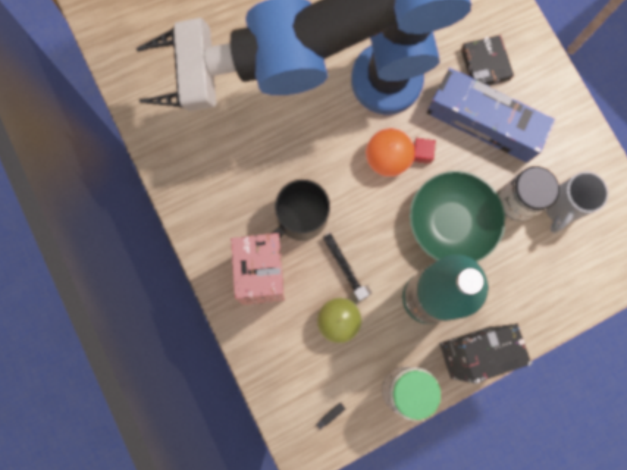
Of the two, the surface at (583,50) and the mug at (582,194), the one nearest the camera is the mug at (582,194).
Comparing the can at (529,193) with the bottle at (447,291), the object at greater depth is the can.
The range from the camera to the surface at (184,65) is one hundred one centimetres.
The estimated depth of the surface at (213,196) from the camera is one hundred twenty-four centimetres.
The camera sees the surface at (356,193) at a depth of one hundred twenty-four centimetres.
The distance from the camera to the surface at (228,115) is one hundred twenty-six centimetres.
